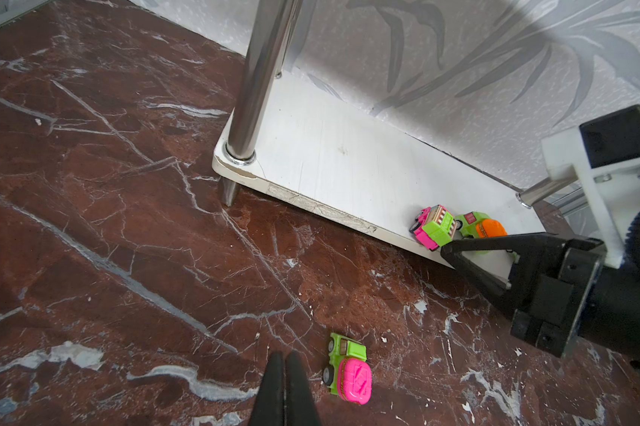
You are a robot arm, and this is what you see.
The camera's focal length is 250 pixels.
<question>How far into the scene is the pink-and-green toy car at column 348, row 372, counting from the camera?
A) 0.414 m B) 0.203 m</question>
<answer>B)</answer>
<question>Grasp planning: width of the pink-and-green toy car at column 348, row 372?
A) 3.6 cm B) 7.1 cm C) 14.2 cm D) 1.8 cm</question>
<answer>A)</answer>
